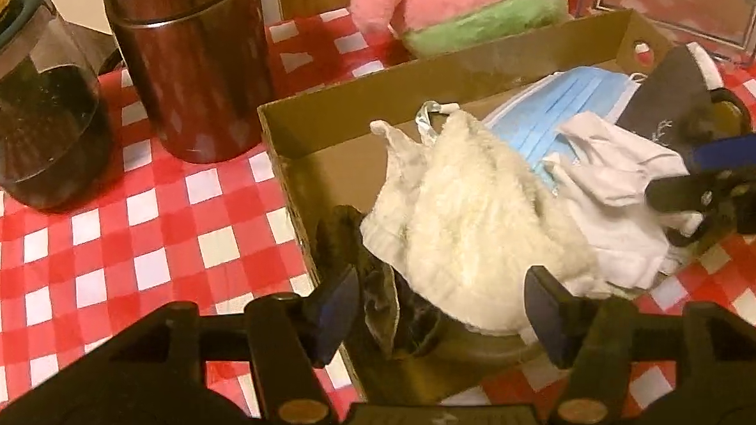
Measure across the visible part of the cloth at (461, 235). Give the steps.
Physical size ≈ 8.6 cm
Opposite edges: (413, 290), (525, 163)
Apparent size = √((525 − 413)² + (290 − 163)²) = 169 px
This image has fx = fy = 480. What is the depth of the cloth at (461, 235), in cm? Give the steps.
Distance = focal length × physical size / apparent size = 480 × 8.6 / 169 = 24.4 cm
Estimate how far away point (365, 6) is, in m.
0.343
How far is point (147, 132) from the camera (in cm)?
35.7
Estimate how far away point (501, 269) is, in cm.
21.1
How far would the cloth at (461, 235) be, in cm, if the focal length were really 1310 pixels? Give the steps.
Distance = focal length × physical size / apparent size = 1310 × 8.6 / 169 = 66.7 cm
